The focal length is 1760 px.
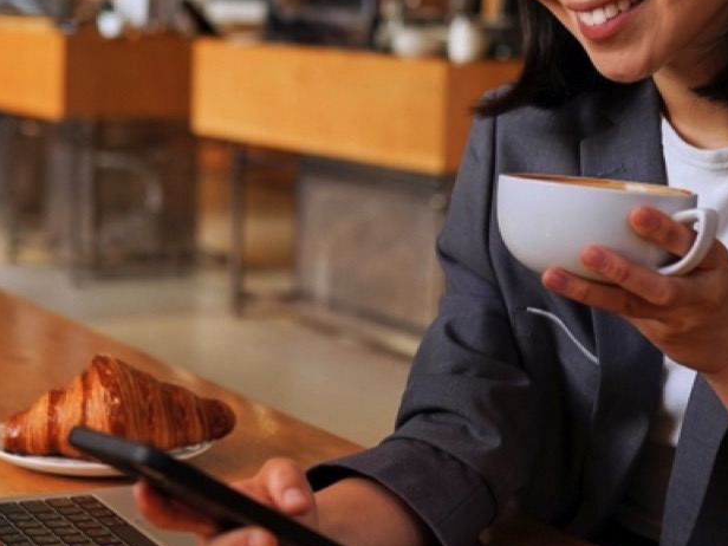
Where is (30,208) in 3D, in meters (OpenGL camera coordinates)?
(-1.48, 0.28, -7.76)

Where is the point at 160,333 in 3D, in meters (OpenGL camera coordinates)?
(-0.66, -0.20, -5.66)

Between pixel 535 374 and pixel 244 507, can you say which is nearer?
pixel 244 507

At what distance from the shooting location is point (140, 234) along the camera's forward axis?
694 cm

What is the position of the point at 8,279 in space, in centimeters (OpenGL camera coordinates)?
(-135, -2, -669)

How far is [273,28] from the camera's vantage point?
6.02 m

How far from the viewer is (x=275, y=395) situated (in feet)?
15.6

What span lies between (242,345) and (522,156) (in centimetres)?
420

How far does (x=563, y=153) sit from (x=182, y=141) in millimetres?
5777

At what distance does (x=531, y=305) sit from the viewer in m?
1.28

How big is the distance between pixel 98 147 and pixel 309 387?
2280mm

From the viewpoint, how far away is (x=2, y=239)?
306 inches

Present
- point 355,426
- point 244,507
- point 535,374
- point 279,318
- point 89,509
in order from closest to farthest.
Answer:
point 244,507, point 89,509, point 535,374, point 355,426, point 279,318

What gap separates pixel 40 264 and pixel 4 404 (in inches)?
230

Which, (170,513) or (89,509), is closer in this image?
(170,513)

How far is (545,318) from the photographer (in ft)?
4.19

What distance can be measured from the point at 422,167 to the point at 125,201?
216 centimetres

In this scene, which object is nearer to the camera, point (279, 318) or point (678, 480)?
point (678, 480)

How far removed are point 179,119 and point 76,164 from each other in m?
0.45

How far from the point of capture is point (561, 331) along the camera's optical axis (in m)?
1.28

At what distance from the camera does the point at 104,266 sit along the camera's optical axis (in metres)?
6.81

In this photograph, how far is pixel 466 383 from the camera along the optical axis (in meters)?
1.19

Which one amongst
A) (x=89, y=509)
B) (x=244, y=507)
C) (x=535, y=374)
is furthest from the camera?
(x=535, y=374)
